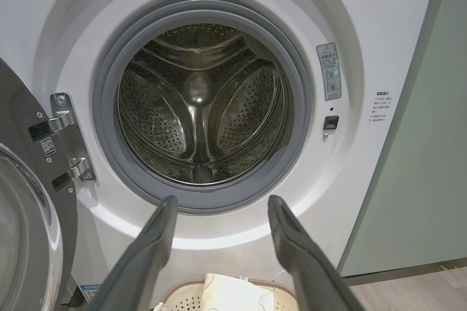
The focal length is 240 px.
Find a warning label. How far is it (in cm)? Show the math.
Position in the image: (327, 52)
Opposite edges: (325, 44), (335, 98)
Size in pixels = sqrt((335 - 325)^2 + (98 - 44)^2) = 55 px
True size ≈ 8.0 cm
Distance from the camera = focal length * true size / size in pixels = 240 * 8.0 / 55 = 34.9 cm
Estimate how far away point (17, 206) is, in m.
0.253
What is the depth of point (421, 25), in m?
0.296
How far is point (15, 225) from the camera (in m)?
0.265
